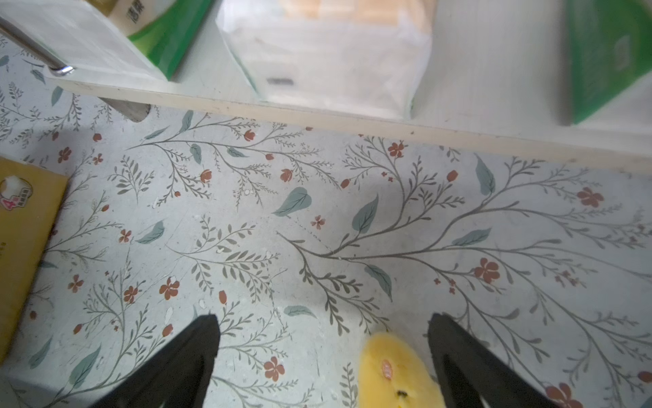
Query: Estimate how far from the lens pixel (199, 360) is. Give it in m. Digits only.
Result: 0.081
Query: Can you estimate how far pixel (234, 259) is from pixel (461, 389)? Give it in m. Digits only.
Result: 0.165
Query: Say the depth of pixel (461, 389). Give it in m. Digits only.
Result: 0.083
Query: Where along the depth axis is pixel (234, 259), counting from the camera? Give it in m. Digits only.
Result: 0.190
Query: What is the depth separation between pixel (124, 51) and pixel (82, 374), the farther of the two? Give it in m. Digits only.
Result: 0.044
